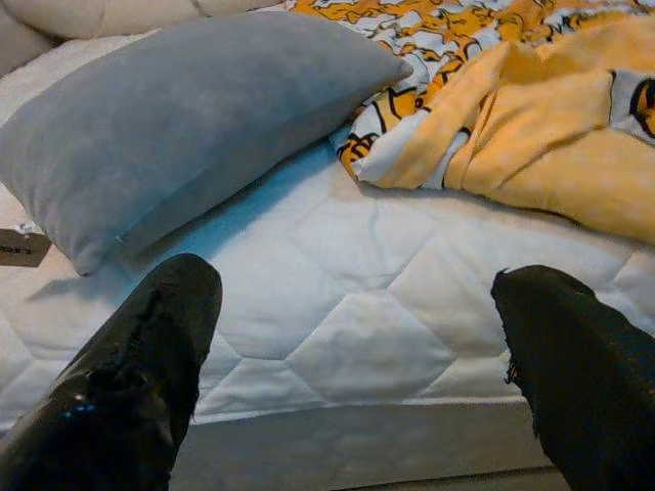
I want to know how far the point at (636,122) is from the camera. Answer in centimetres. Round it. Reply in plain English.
The point at (636,122) is at a depth of 38 centimetres.
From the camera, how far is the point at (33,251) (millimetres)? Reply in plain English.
The depth of the point at (33,251) is 367 millimetres.
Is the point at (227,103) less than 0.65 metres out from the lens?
Yes.
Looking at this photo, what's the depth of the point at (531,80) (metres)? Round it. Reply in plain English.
The camera is separated from the point at (531,80) by 0.47 metres.
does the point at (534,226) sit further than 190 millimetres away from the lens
Yes.
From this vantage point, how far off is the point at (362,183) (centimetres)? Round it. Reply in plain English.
From the viewpoint of this photo, the point at (362,183) is 44 centimetres away.
